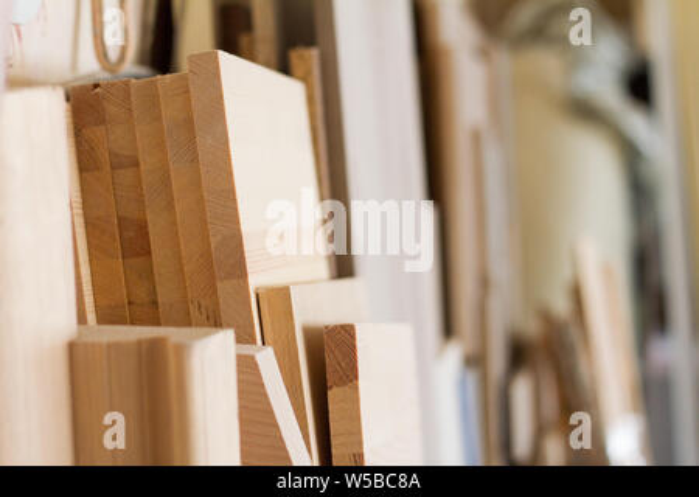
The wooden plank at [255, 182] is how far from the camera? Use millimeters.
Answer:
988 millimeters
